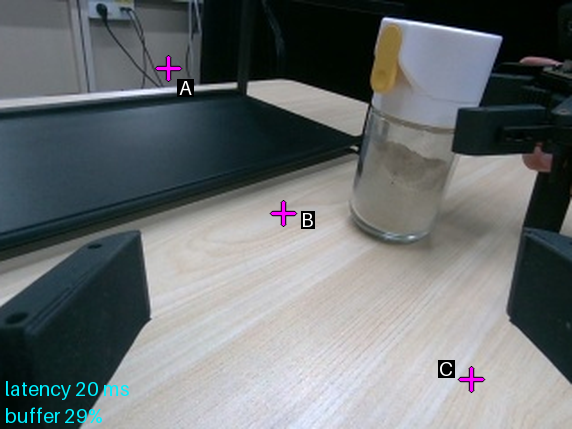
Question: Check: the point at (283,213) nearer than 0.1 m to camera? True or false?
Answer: False.

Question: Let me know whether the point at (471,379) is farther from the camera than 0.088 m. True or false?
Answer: True.

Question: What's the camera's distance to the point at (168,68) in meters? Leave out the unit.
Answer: 1.747

